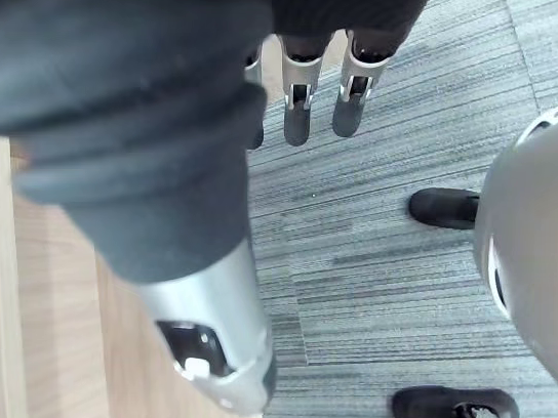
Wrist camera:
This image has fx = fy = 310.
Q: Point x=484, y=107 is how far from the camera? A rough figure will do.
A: Around 22 in.
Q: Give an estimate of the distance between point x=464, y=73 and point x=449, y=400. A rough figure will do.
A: Around 22 in.
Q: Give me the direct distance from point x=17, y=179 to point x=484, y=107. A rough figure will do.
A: Around 26 in.
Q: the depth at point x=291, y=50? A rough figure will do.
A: Around 4 in.
